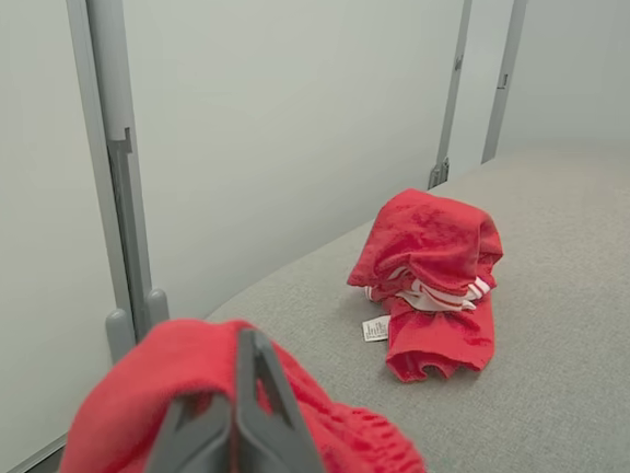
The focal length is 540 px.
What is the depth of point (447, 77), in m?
1.39
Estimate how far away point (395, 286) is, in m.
0.53
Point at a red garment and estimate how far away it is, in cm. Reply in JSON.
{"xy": [434, 237], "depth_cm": 48.1}
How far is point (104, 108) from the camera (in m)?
0.69
